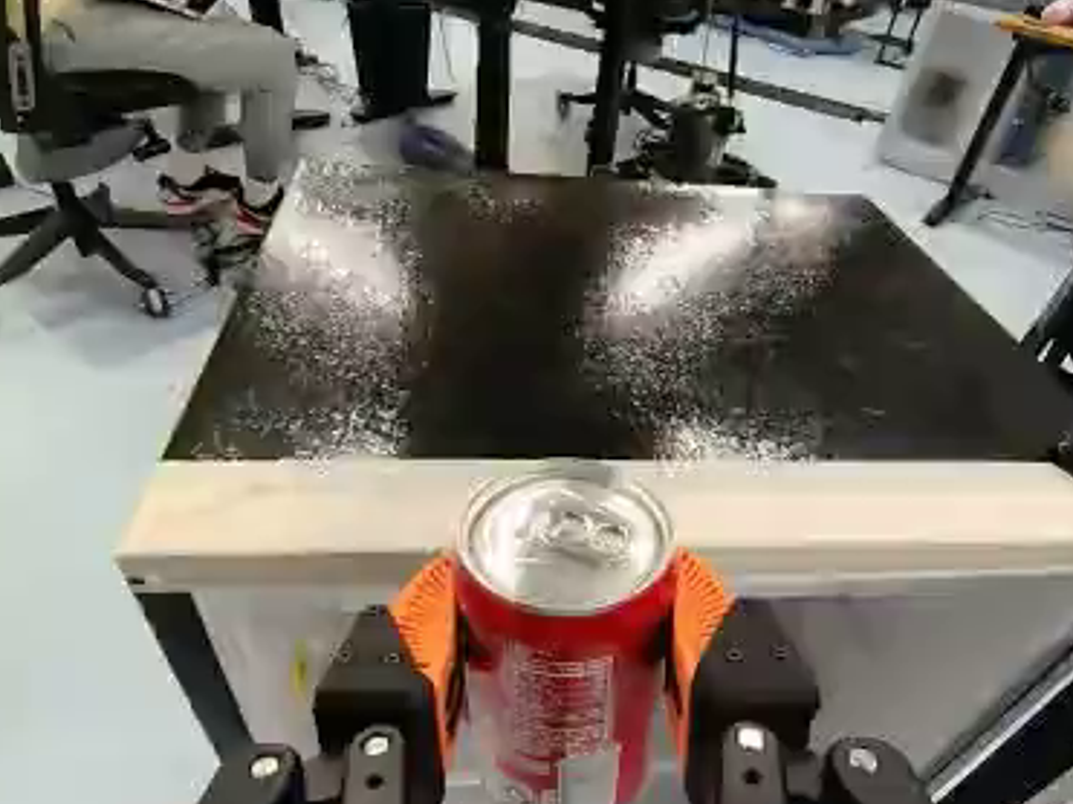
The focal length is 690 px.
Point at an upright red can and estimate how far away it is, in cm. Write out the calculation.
Location: (556, 710)
Edges: (469, 646), (657, 646)
Size in pixels = 657 - 469 = 188 px
Actual size ≈ 4.6 cm
Distance = focal length · actual size / size in pixels = 690 · 4.6 / 188 = 16.9 cm
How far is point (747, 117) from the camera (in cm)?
359.1
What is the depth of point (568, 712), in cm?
17.0
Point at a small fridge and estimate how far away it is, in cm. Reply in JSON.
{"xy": [611, 334], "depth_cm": 38.4}
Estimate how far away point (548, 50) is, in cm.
435.4
